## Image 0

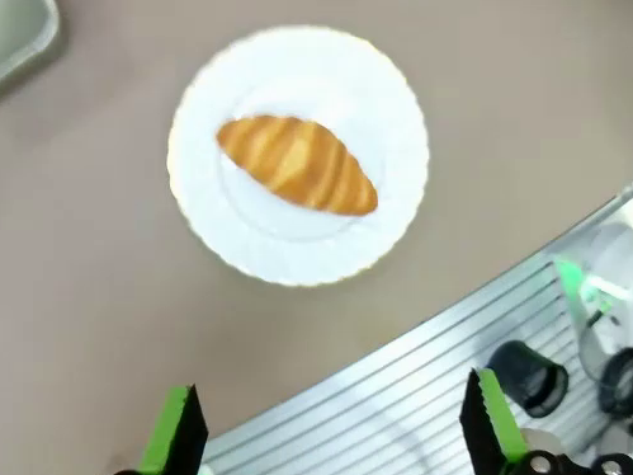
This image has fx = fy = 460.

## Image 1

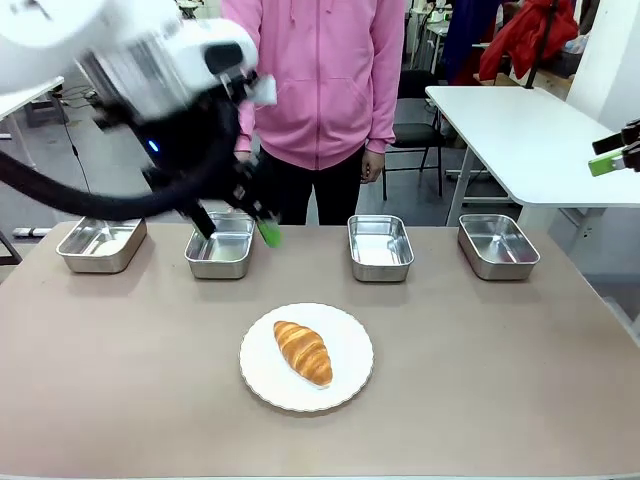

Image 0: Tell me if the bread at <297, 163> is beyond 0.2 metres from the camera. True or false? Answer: True
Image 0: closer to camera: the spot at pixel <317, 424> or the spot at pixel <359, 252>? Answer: spot at pixel <359, 252>
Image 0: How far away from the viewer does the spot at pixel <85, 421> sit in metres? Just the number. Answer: 0.389
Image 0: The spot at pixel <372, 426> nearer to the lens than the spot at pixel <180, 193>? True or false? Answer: False
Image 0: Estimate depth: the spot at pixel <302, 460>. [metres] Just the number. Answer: 0.600
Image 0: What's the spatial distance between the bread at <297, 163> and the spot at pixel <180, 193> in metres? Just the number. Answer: 0.101
